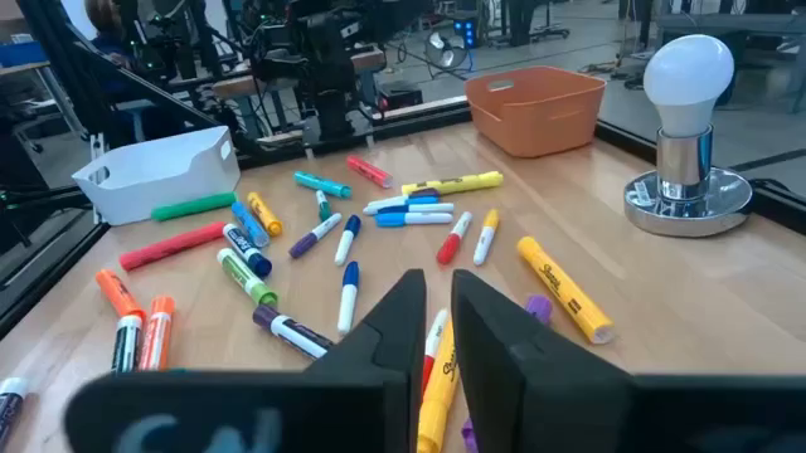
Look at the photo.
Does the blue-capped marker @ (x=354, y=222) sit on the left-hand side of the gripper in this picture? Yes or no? Yes
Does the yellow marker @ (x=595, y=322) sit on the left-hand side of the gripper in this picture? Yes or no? No
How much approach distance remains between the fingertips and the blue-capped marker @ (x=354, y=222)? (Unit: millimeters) 326 mm
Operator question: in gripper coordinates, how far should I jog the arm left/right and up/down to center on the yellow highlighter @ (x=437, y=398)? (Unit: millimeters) Right by 13 mm / down by 127 mm
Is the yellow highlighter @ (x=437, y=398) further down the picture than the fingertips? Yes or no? Yes
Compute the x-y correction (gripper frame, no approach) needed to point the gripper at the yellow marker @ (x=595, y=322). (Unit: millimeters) Right by 119 mm / down by 99 mm
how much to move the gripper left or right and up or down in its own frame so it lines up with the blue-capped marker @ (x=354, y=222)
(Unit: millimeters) Left by 60 mm / down by 97 mm
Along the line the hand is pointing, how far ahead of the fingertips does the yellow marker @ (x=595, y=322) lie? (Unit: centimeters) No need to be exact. 14 cm
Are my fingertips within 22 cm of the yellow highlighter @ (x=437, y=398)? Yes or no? Yes
